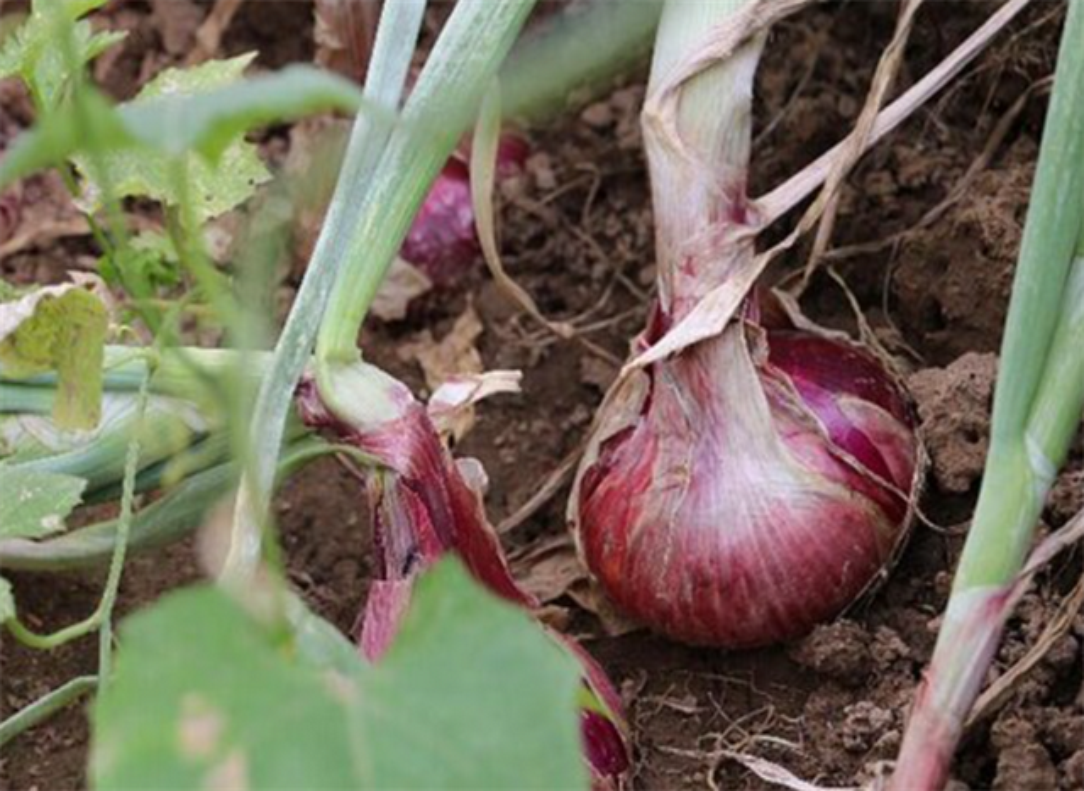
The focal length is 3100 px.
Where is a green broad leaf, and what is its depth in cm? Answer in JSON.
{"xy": [161, 168], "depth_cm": 67.9}
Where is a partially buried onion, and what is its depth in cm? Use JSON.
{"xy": [749, 486], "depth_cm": 66.8}
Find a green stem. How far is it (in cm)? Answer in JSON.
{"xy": [119, 546], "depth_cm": 61.2}
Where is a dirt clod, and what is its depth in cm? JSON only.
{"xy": [956, 417], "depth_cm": 69.1}
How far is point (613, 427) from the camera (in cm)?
69.8
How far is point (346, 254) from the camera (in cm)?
65.6
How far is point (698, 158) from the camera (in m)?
0.690
